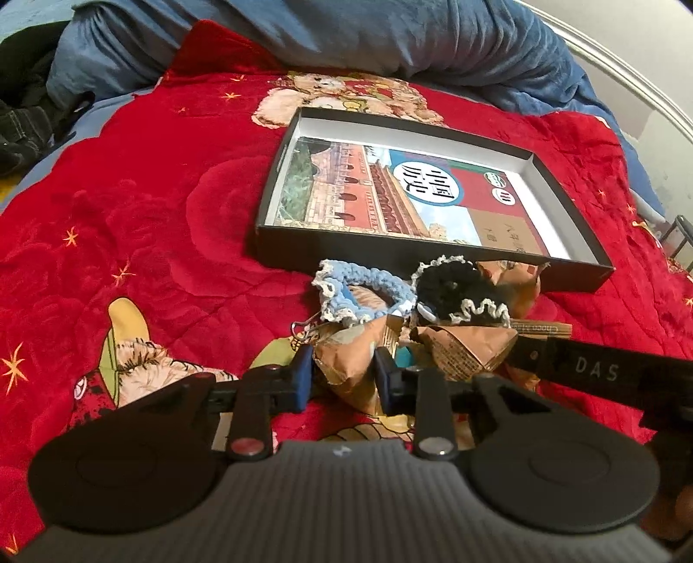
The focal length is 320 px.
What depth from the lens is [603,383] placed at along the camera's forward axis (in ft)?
0.292

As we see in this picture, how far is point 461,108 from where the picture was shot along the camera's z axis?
53.9cm

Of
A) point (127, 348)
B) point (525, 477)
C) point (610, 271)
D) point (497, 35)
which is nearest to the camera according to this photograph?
point (525, 477)

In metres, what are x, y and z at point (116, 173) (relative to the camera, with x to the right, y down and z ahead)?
(-0.232, -0.105, 0.259)

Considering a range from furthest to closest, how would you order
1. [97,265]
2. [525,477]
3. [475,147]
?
[475,147] → [97,265] → [525,477]

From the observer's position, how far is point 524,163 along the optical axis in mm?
379

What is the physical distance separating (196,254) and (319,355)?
12.9 centimetres

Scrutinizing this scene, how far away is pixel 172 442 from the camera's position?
5.6 centimetres

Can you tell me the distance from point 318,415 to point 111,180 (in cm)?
28.7

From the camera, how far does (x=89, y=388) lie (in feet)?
0.451

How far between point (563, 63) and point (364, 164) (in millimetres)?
699

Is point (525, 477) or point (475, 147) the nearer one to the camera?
point (525, 477)

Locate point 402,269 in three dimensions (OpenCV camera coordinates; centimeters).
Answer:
(4.3, -0.5, 22.8)

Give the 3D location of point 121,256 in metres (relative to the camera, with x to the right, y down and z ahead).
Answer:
(-0.169, -0.015, 0.204)

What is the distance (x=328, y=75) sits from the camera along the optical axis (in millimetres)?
547

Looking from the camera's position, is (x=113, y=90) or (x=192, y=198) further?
(x=113, y=90)

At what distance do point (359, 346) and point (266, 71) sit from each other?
22.97 inches

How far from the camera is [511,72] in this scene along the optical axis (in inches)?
22.33

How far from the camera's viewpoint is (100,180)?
9.67 inches

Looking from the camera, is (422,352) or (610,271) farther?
(610,271)

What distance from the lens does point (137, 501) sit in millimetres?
38

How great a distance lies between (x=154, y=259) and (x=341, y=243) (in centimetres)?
13.7

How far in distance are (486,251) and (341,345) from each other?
135 millimetres
